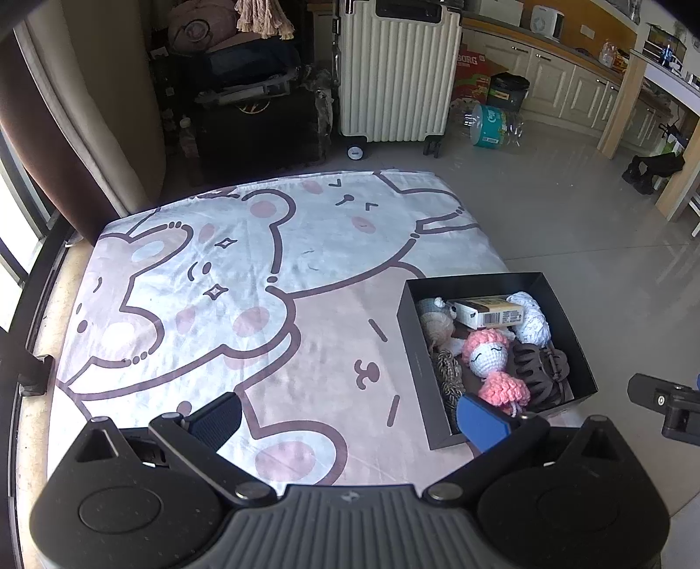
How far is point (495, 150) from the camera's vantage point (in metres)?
1.065

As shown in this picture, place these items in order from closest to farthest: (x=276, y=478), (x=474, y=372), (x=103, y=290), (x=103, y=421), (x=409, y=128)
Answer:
(x=103, y=421) < (x=276, y=478) < (x=474, y=372) < (x=103, y=290) < (x=409, y=128)

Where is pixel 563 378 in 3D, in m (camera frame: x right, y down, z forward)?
(0.249, 0.070, 0.313)

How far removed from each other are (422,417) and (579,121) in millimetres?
2175

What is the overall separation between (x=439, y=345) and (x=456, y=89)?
3.997 feet

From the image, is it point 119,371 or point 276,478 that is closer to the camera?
point 276,478

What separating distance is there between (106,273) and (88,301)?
0.205 ft

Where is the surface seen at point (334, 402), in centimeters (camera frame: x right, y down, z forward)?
(-1.5, 9.2, 34.6)

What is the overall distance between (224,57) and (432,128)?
691mm

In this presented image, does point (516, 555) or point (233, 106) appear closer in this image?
point (516, 555)

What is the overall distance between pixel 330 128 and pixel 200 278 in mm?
672

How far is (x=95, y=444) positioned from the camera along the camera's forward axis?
0.069m

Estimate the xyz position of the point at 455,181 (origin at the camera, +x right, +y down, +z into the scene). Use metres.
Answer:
(0.331, -0.423, 0.910)

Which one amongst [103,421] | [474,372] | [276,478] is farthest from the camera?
[474,372]

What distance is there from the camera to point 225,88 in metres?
0.706

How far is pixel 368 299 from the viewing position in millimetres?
425

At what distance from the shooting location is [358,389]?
356 millimetres

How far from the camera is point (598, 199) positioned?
97.0 centimetres

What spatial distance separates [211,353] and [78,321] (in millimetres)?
284

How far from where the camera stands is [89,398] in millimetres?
333

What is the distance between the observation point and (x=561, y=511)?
46 mm

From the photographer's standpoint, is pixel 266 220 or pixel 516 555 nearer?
pixel 516 555

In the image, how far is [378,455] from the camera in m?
0.315
